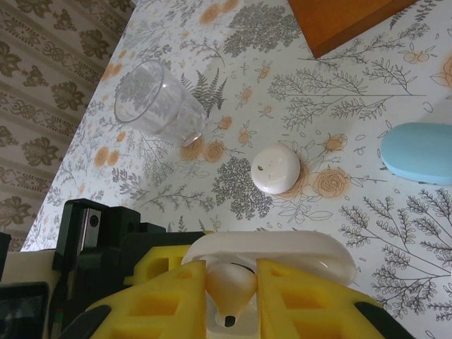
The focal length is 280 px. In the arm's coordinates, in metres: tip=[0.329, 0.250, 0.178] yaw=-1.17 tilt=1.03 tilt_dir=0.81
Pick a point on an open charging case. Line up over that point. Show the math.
Open charging case: at (282, 256)
Spot straight below the gripper: (231, 274)
Offset right in the image ≈ 0.017 m
Offset up in the image ≈ 0.005 m
Image right, in the arm's axes = (cos(yaw), sin(yaw)) = (cos(-1.17), sin(-1.17)) = (0.390, -0.921)
Image up, in the arm's axes = (-sin(yaw), cos(yaw)) = (0.921, 0.390)
Move = offset right × image right + offset up × image up = 0.017 × (0.390, -0.921) + 0.005 × (0.921, 0.390) = (0.011, -0.014) m
New position = tip + move = (0.329, 0.250) + (0.011, -0.014) = (0.340, 0.236) m
Distance to move = √(0.011² + (-0.014)²) = 0.018 m
Lined up to begin with (within 0.02 m)? 0.018 < 0.02, so yes
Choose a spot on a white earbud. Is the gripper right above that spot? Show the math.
White earbud: at (229, 289)
Spot straight below the gripper: (231, 274)
Offset right in the image ≈ 0.000 m
Offset up in the image ≈ -0.004 m
Image right, in the arm's axes = (cos(yaw), sin(yaw)) = (cos(-1.17), sin(-1.17)) = (0.390, -0.921)
Image up, in the arm's axes = (-sin(yaw), cos(yaw)) = (0.921, 0.390)
Move = offset right × image right + offset up × image up = 0.000 × (0.390, -0.921) + (-0.004) × (0.921, 0.390) = (-0.004, -0.002) m
New position = tip + move = (0.329, 0.250) + (-0.004, -0.002) = (0.325, 0.248) m
Distance to move = √((-0.004)² + (-0.002)²) = 0.004 m
Lined up (within 0.02 m)? 0.004 < 0.02, so yes
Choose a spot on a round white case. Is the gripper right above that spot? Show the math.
Round white case: at (276, 168)
Spot straight below the gripper: (231, 274)
Offset right in the image ≈ -0.036 m (as if seen from straight overhead; perspective puts the point's pixel right of the landing spot)
Offset up in the image ≈ 0.108 m
Image right, in the arm's axes = (cos(yaw), sin(yaw)) = (cos(-1.17), sin(-1.17)) = (0.390, -0.921)
Image up, in the arm's axes = (-sin(yaw), cos(yaw)) = (0.921, 0.390)
Move = offset right × image right + offset up × image up = -0.036 × (0.390, -0.921) + 0.108 × (0.921, 0.390) = (0.085, 0.075) m
New position = tip + move = (0.329, 0.250) + (0.085, 0.075) = (0.414, 0.325) m
Distance to move = √(0.085² + 0.075²) = 0.113 m
Lined up (within 0.02 m)? 0.113 ≥ 0.02, so no
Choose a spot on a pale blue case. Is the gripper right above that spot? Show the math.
Pale blue case: at (420, 152)
Spot straight below the gripper: (231, 274)
Offset right in the image ≈ 0.075 m
Offset up in the image ≈ 0.085 m
Image right, in the arm's axes = (cos(yaw), sin(yaw)) = (cos(-1.17), sin(-1.17)) = (0.390, -0.921)
Image up, in the arm's axes = (-sin(yaw), cos(yaw)) = (0.921, 0.390)
Move = offset right × image right + offset up × image up = 0.075 × (0.390, -0.921) + 0.085 × (0.921, 0.390) = (0.108, -0.036) m
New position = tip + move = (0.329, 0.250) + (0.108, -0.036) = (0.437, 0.214) m
Distance to move = √(0.108² + (-0.036)²) = 0.114 m
Lined up (within 0.02 m)? 0.114 ≥ 0.02, so no
